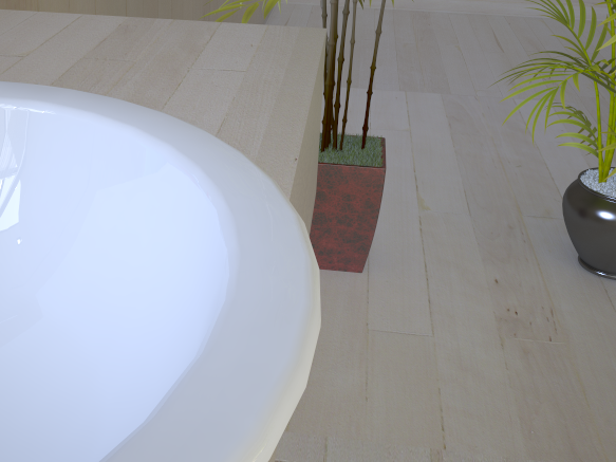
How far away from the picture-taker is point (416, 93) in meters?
3.45

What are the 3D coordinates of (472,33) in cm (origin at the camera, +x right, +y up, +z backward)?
(97, 117, -558)

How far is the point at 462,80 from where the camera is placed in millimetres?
4612

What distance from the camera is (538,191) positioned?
8.66ft

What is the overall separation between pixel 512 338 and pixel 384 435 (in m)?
0.44

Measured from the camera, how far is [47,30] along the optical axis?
2.81 feet

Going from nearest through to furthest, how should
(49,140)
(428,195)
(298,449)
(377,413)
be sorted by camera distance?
1. (49,140)
2. (298,449)
3. (377,413)
4. (428,195)

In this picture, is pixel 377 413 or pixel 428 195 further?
pixel 428 195

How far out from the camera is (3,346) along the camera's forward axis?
0.58 m

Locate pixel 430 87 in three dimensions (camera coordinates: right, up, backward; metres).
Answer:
(0.58, 0.69, -4.48)

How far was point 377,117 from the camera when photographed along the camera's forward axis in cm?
316

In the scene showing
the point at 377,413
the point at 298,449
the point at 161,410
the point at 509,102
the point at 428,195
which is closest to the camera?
the point at 161,410

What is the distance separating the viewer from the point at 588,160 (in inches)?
114

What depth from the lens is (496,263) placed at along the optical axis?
2.22 metres

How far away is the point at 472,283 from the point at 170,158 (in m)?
1.64

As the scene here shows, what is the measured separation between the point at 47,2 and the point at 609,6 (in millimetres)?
1149

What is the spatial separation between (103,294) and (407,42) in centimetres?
489

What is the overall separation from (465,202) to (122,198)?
2.03 meters

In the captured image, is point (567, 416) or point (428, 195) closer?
point (567, 416)

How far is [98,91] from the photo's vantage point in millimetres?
689

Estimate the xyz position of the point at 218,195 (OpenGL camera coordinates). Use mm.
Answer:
(-48, 19, -497)

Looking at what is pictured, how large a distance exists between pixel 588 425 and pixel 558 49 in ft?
13.1
